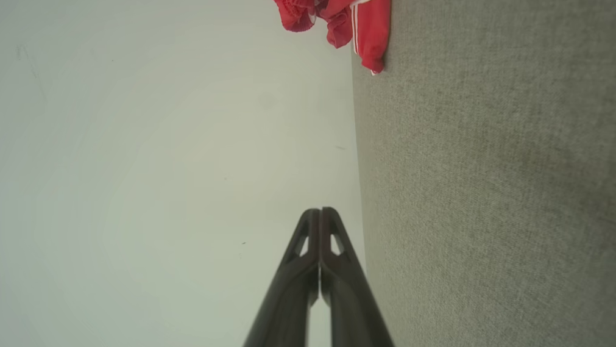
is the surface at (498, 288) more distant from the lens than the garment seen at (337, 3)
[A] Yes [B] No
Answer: [B] No
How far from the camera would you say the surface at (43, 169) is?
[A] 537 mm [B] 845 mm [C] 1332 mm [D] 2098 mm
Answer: [A] 537 mm
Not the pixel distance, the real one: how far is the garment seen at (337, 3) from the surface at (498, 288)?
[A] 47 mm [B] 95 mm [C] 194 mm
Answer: [C] 194 mm
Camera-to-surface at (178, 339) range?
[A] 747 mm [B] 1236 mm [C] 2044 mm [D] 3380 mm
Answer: [A] 747 mm
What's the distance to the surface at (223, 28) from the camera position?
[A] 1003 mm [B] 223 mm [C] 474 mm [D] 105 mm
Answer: [C] 474 mm
